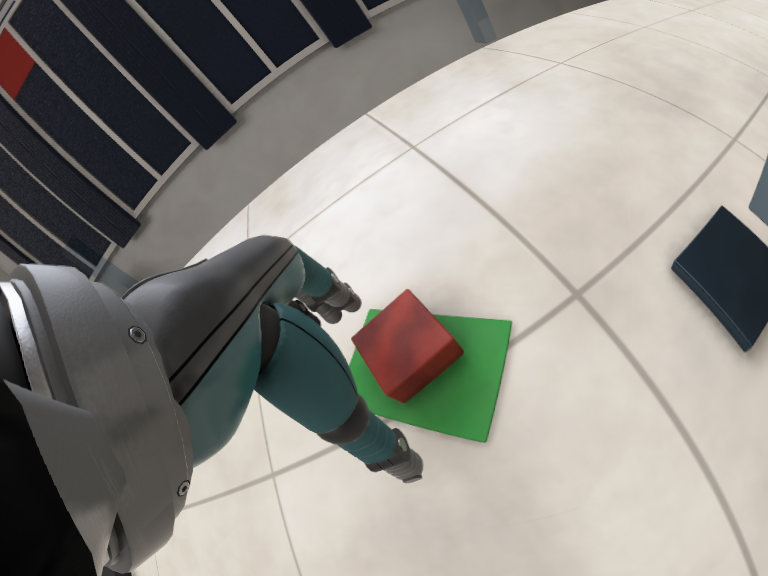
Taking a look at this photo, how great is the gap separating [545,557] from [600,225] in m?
0.25

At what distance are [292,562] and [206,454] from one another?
241 millimetres

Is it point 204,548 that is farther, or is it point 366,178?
point 366,178

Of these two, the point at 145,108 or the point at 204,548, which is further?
the point at 145,108

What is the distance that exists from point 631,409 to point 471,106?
425 millimetres

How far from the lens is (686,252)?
0.16m

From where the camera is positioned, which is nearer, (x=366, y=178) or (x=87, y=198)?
(x=366, y=178)

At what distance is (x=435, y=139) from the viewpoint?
390 millimetres

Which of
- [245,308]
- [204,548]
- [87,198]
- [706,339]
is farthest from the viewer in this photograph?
[87,198]

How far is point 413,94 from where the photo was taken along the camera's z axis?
507mm

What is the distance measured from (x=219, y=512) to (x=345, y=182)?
455 millimetres

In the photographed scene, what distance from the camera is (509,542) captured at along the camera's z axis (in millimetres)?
140

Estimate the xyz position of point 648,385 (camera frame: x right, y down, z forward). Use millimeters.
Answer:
(170, 63, 146)

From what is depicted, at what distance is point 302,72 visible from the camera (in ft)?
5.88

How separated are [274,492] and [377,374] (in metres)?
0.16

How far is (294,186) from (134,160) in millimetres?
2062

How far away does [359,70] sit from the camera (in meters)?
1.91

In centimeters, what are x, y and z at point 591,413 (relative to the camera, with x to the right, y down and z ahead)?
(13.1, 7.9, 15.9)

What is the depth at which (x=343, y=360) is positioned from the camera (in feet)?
0.33

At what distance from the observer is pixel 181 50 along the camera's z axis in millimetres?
1271

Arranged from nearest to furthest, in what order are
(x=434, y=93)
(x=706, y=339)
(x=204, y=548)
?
(x=706, y=339) < (x=204, y=548) < (x=434, y=93)

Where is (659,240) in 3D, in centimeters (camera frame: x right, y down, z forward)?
(22.0, -3.8, 18.2)

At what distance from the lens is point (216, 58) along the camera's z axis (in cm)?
142.1
